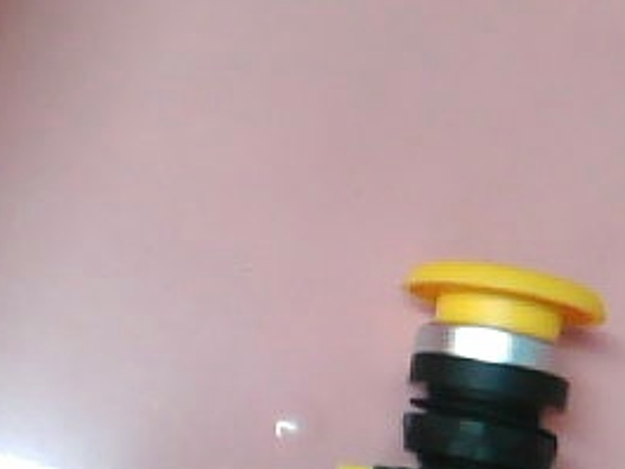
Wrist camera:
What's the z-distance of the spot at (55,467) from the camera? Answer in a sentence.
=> The picture puts the spot at (55,467) at a depth of 0.223 meters.
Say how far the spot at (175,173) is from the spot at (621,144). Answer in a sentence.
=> Measured in 3D, the distance from the spot at (175,173) to the spot at (621,144) is 0.099 meters.
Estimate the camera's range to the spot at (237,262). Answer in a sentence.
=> The camera's distance to the spot at (237,262) comes out to 0.239 meters.
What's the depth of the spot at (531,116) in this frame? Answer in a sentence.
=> Judging by eye, the spot at (531,116) is 0.258 meters from the camera.
